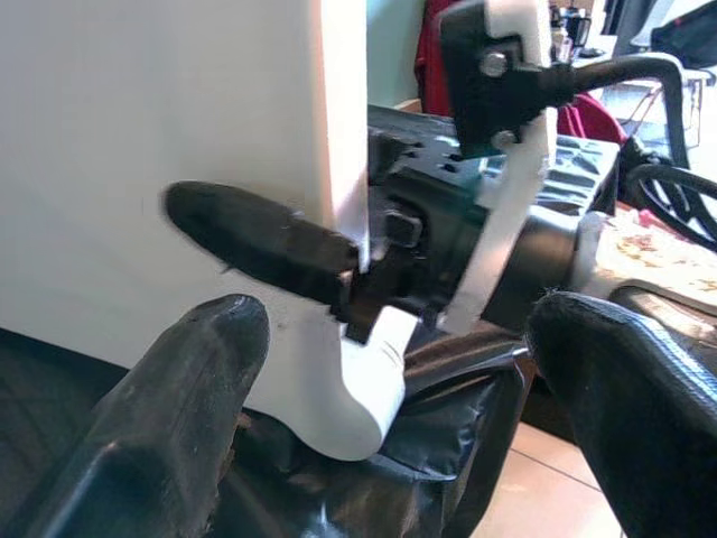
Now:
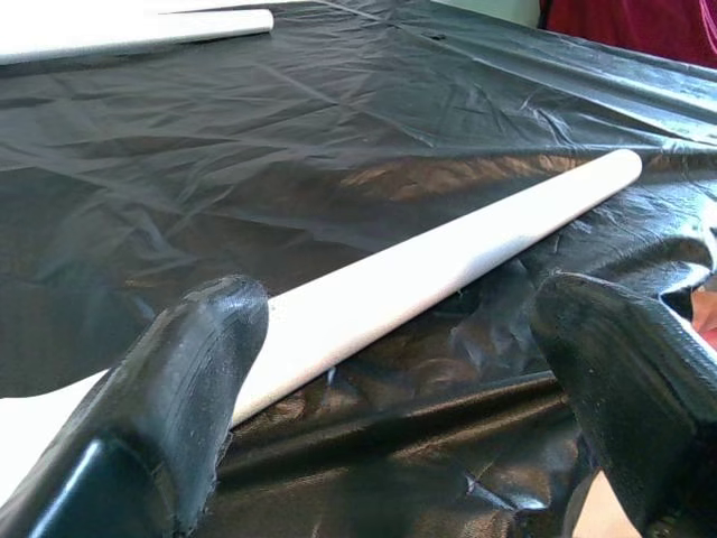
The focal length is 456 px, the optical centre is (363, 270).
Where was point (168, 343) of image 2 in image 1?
on the gripper
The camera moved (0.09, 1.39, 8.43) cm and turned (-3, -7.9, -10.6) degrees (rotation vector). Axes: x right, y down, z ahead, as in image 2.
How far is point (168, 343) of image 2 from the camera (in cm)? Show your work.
Match in image 1: it moves with the camera, so can't triangulate
Estimated depth ~ 6.8 cm
